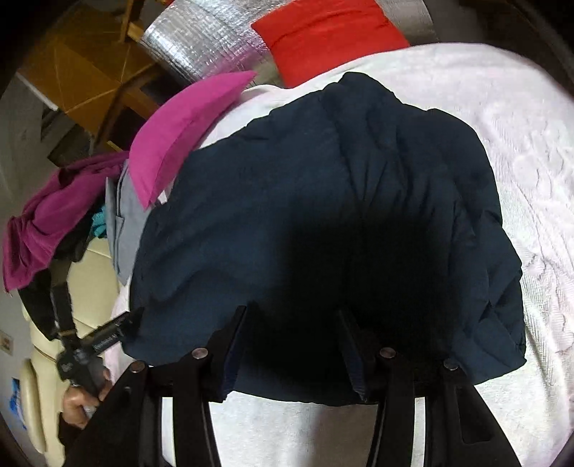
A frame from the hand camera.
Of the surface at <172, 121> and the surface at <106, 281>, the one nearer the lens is the surface at <172, 121>.
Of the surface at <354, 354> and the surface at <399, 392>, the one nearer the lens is the surface at <399, 392>.
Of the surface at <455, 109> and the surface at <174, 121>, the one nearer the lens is the surface at <455, 109>.
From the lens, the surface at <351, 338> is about 8.9 cm away.
